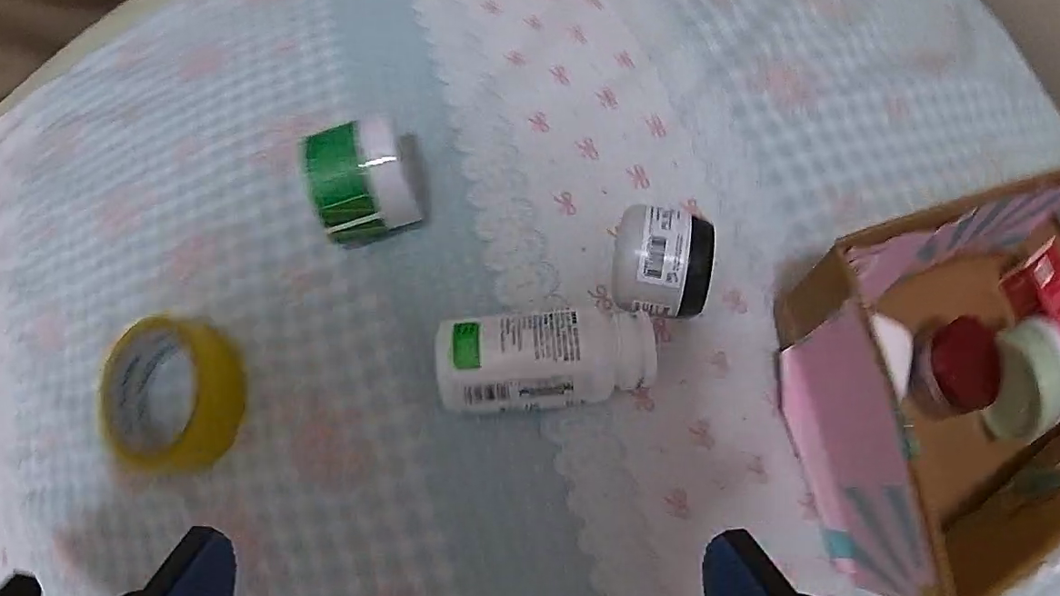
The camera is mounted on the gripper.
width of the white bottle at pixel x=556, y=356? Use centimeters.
4.7
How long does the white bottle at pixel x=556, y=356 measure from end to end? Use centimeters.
10.7
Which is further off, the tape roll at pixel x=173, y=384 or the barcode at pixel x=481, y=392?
tape roll
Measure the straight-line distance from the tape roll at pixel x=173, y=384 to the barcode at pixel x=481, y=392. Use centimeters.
21.7
